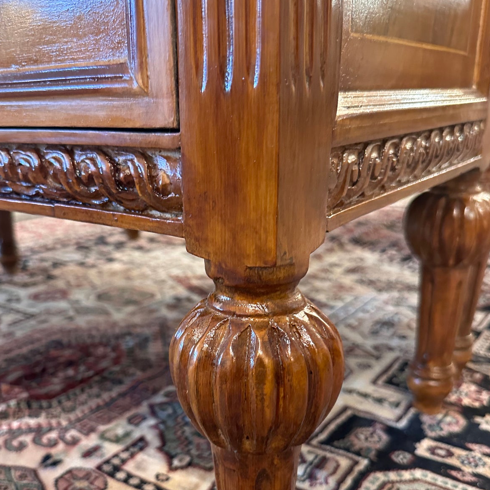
the carved rope molding at pixel (398, 161) width, estimated (inches) ... 1.4
sensor-to-carved rope molding at pixel (398, 161) distance (inches) ... 20.4
